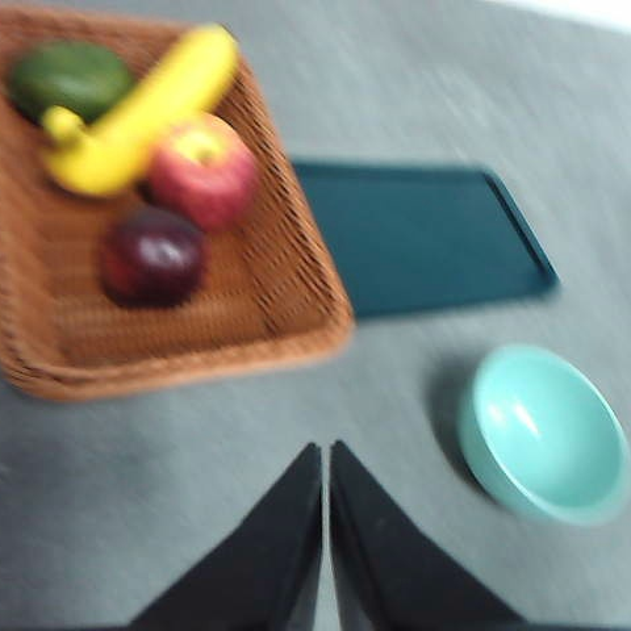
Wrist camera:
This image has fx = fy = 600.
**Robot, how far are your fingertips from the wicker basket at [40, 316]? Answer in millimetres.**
roughly 263 millimetres

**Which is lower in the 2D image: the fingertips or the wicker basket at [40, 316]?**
the fingertips

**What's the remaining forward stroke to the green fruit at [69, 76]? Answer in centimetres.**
roughly 31.4 centimetres

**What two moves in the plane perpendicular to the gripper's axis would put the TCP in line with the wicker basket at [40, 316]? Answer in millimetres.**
left 159 millimetres, down 45 millimetres

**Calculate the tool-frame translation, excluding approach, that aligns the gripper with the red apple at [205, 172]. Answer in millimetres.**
left 76 millimetres, up 25 millimetres

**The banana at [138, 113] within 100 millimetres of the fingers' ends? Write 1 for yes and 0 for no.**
0

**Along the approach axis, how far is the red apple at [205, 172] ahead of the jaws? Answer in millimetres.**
roughly 274 millimetres

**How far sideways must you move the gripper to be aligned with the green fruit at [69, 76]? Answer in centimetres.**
left 16.8 centimetres

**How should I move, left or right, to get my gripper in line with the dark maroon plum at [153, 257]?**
left

